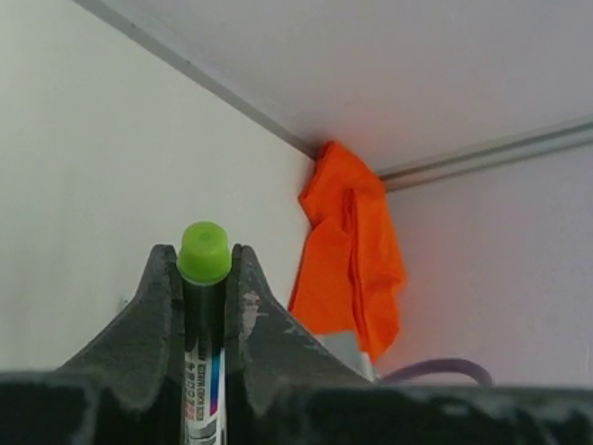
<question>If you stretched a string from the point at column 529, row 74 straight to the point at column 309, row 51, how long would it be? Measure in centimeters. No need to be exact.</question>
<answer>25 centimeters</answer>
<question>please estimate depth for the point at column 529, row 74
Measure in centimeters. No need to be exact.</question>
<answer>70 centimeters</answer>
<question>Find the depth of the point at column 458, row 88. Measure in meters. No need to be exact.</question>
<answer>0.72 meters</answer>
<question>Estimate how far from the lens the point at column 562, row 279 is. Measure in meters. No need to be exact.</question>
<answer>0.80 meters</answer>
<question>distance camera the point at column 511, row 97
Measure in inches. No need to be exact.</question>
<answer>29 inches</answer>
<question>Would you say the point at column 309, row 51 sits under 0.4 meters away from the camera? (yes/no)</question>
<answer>No</answer>
